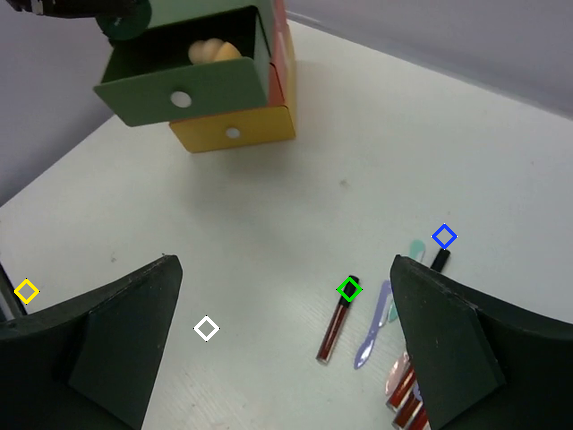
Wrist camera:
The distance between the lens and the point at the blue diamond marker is 42.5 cm.
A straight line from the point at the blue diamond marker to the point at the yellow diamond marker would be 59.7 cm long.
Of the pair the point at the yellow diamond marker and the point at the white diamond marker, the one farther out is the point at the yellow diamond marker.
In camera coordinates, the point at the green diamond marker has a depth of 40.8 cm.
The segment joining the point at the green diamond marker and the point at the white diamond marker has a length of 18.1 cm.
